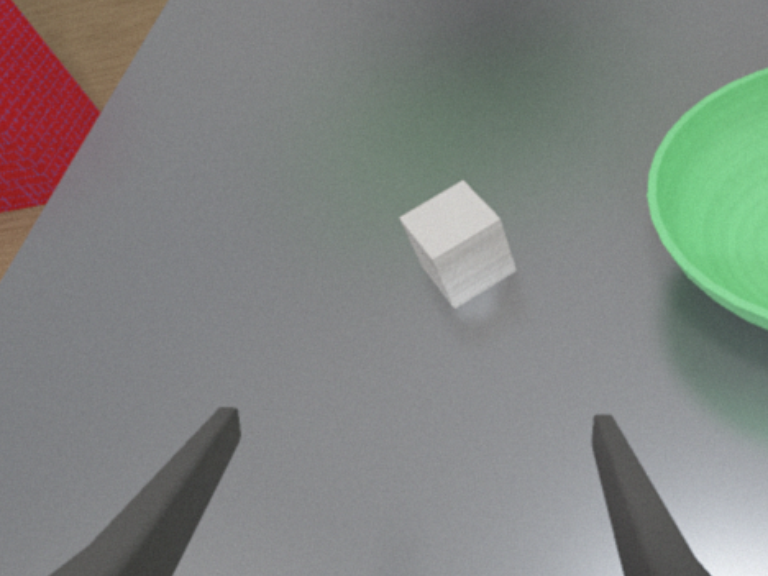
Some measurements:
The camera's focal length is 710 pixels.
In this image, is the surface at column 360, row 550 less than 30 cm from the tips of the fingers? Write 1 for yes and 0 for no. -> 1
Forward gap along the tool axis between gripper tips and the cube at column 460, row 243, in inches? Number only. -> 6.0
